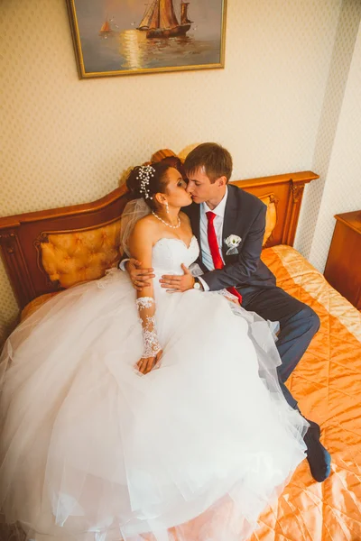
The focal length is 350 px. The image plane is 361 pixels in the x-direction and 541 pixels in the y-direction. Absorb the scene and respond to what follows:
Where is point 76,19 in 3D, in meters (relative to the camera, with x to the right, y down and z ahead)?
(-0.58, -1.39, 1.94)

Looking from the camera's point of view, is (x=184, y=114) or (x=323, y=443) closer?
(x=323, y=443)

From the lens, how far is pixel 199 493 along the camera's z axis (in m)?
1.46

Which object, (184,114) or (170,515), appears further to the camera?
(184,114)

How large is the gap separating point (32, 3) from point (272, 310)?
88.3 inches

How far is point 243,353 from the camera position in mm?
1739

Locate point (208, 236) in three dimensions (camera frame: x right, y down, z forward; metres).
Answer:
(0.19, -0.23, 2.34)

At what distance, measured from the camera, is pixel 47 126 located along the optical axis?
7.22 feet

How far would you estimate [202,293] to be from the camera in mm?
2059

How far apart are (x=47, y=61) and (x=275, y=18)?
5.05 feet

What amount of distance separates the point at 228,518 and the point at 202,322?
2.81 feet

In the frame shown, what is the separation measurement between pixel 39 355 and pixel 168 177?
3.83 feet

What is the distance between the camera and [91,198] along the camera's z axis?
2533 mm

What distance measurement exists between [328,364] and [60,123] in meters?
2.24

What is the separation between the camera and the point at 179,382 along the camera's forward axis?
1560 millimetres

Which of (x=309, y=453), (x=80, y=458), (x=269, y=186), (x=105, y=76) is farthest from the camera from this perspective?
(x=269, y=186)

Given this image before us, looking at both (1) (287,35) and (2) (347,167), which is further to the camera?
(2) (347,167)

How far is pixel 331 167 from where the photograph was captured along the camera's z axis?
294 centimetres

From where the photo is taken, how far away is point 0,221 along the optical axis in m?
2.28

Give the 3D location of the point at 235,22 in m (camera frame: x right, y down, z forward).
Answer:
(0.36, -1.62, 2.29)

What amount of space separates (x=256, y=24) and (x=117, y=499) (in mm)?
2829

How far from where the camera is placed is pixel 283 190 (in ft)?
9.94

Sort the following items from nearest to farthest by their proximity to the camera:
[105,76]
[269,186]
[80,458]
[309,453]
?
[80,458]
[309,453]
[105,76]
[269,186]
